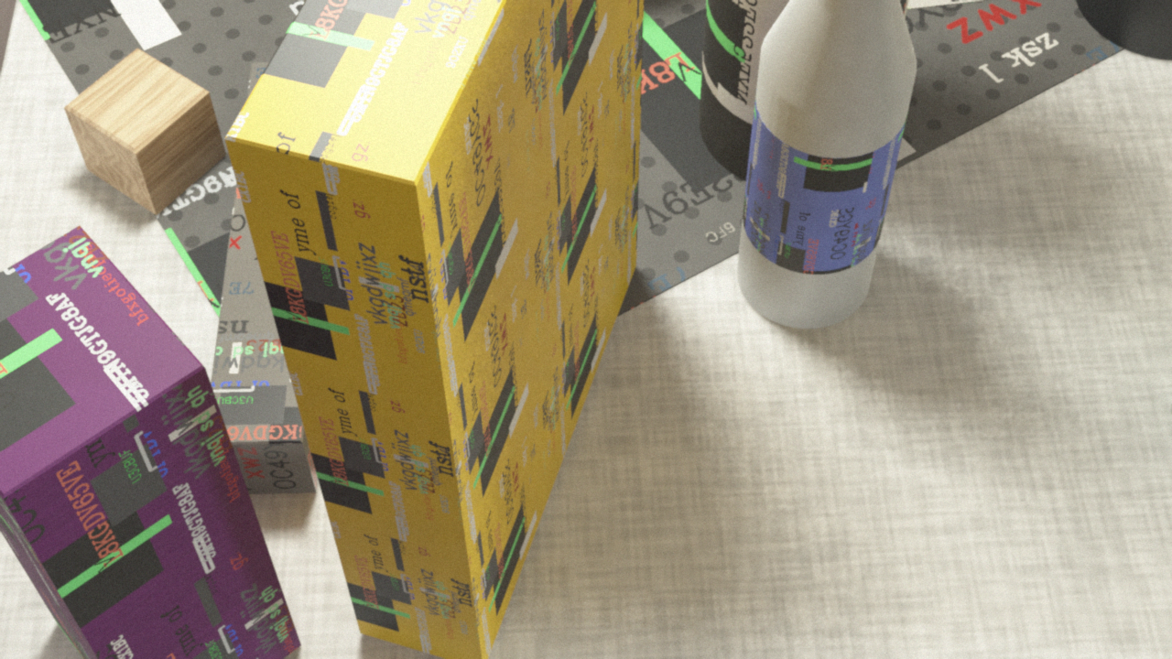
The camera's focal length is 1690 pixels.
How much distance separates the camera from the box @ (124,472)? Reply in plain English.
Along the camera's viewing axis, the box @ (124,472) is 0.509 m out.
How far away from the viewer does the block @ (146,130) sit? Reply in plain English.
Measured from the camera, the block @ (146,130) is 0.755 m away.
need distance point (626,602) to the block @ (146,130)
Reply in plain English.
Point (626,602) and the block @ (146,130) sit about 0.301 m from each other.
What depth would a depth sensor at the camera report for point (588,211)? Reply in plain English.
Relative to the camera, point (588,211) sits at a depth of 0.630 m.
Camera-to-point (902,273) range? Reply in plain English.
Seen from the camera, point (902,273) lies at a depth of 0.766 m.
Find the real distance, not the image one, between the box @ (124,472) and point (588,211). Reply in plain English.
The actual distance between the box @ (124,472) and point (588,211) is close to 0.204 m.
